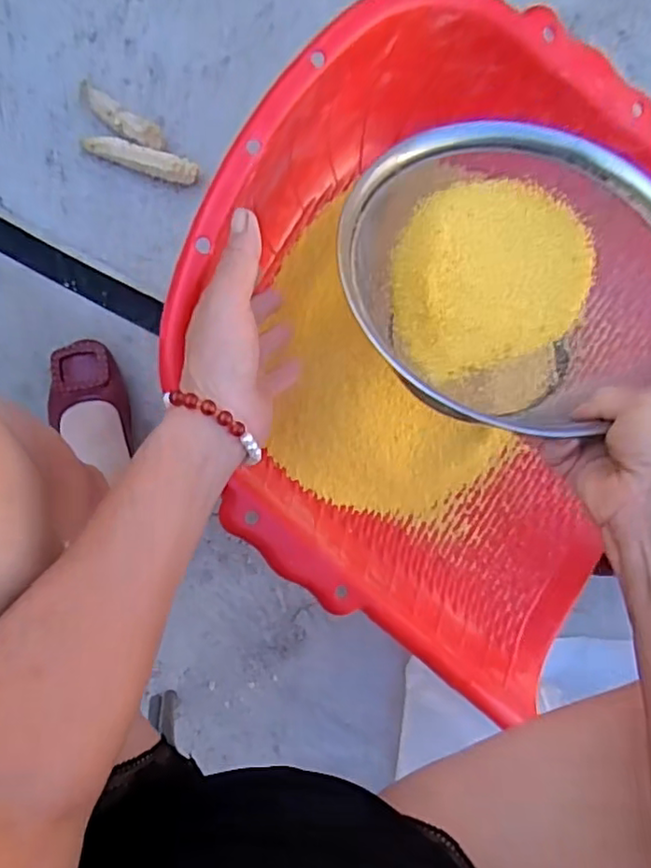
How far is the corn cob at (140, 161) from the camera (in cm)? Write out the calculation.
Endpoints: (81, 142), (199, 177)
True span ≈ 13.3 cm
Apparent span = √((199 − 81)² + (177 − 142)²) = 123 px
Focal length ≈ 610 px
Depth = focal length × true span / apparent span = 610 × 13.3 / 123 = 66.0 cm
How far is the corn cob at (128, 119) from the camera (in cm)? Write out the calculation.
Endpoints: (80, 95), (167, 148)
True span ≈ 11.0 cm
Apparent span = √((167 − 80)² + (148 − 95)²) = 102 px
Depth = focal length × true span / apparent span = 610 × 11.0 / 102 = 65.8 cm
